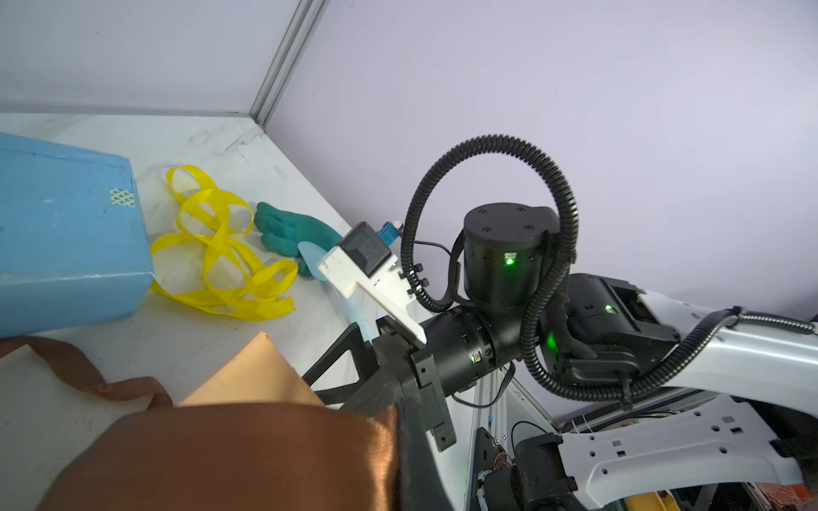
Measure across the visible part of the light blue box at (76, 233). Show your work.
Real span ≈ 14.6 cm
Edges: (76, 147), (76, 325)
Span in pixels = 325 - 147 = 178 px
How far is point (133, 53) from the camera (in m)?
0.39
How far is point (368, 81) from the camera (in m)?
0.57
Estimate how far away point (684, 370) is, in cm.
21.8
